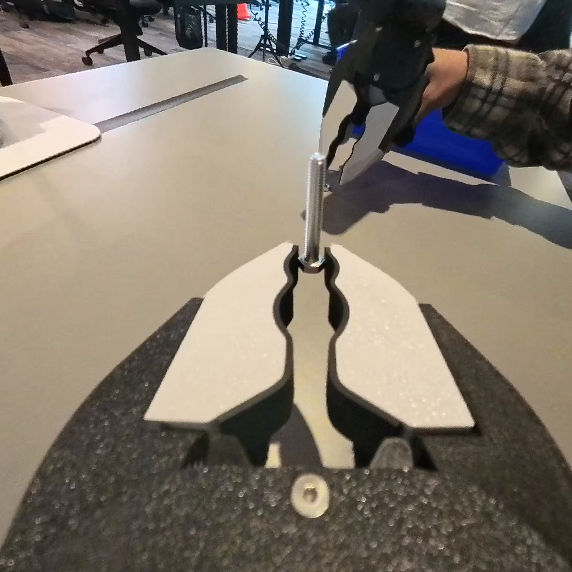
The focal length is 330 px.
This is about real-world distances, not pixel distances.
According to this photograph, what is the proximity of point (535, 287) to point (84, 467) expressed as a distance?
0.355 meters

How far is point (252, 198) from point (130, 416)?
29.2 centimetres

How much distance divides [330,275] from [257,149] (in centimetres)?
35.2

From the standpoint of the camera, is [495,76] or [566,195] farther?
[566,195]

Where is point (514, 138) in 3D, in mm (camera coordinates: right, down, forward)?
(249, -161, 324)

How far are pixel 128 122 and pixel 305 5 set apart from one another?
525.4 cm

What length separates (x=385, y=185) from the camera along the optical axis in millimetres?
393

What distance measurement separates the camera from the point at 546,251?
332 mm

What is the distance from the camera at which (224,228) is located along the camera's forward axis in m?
0.298

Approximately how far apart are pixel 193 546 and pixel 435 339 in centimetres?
6.4

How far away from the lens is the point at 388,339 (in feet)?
0.267

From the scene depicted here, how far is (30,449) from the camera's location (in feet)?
0.553

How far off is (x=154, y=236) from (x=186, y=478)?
255 mm

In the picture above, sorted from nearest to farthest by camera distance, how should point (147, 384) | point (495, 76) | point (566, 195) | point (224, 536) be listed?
point (224, 536), point (147, 384), point (495, 76), point (566, 195)

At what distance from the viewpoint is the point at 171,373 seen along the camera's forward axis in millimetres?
76

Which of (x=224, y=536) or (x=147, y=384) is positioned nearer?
(x=224, y=536)

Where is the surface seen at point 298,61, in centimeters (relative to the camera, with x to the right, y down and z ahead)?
(16.1, -265.8, 370.9)

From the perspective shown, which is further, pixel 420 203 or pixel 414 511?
pixel 420 203

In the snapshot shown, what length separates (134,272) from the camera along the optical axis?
0.823ft

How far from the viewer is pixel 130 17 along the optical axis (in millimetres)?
2066

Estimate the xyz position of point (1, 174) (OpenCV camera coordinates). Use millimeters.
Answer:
(-249, -100, 308)

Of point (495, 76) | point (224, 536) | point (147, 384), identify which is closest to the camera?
point (224, 536)

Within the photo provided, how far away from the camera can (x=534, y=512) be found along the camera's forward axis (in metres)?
0.050
